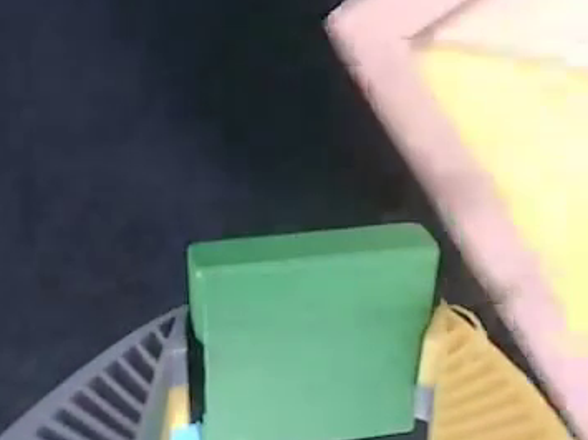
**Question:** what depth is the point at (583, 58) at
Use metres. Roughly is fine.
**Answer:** 0.14

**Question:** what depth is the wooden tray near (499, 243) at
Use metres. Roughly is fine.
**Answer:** 0.15

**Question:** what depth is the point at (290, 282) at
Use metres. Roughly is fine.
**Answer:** 0.11

